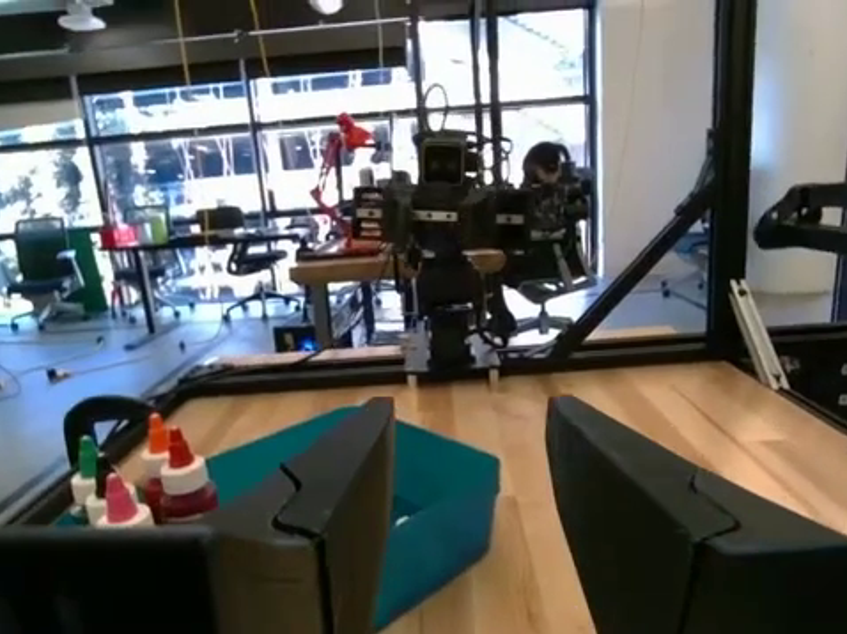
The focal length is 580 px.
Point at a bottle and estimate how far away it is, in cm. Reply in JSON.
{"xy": [188, 487], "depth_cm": 35.5}
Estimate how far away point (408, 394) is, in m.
0.729
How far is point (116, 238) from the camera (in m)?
4.310
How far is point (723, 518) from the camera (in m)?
0.061
